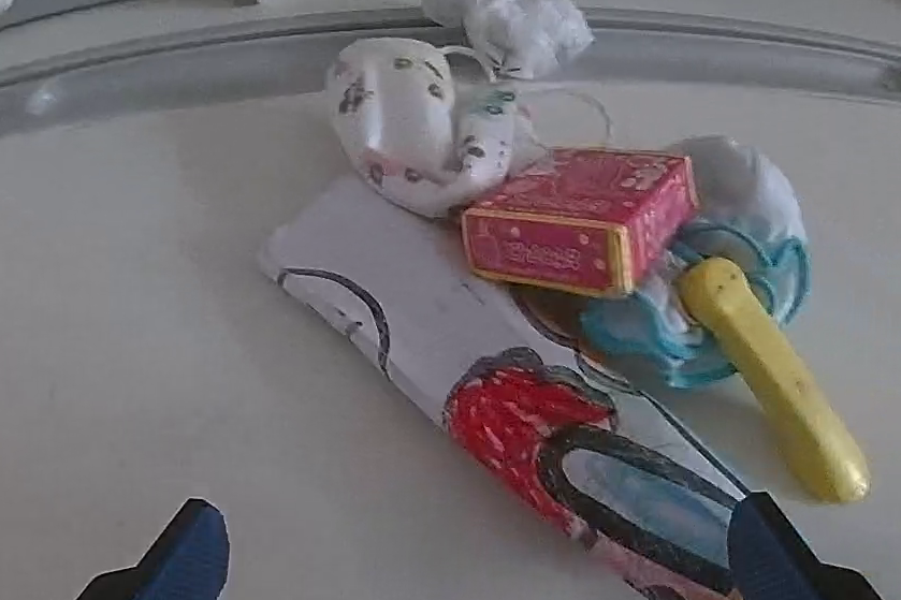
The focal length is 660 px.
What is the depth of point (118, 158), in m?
0.211
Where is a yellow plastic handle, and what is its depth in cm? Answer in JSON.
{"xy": [817, 442], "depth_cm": 15.1}
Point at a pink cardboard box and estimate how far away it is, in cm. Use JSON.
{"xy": [584, 219], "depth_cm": 14.6}
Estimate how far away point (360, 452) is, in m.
0.160
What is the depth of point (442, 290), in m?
0.164
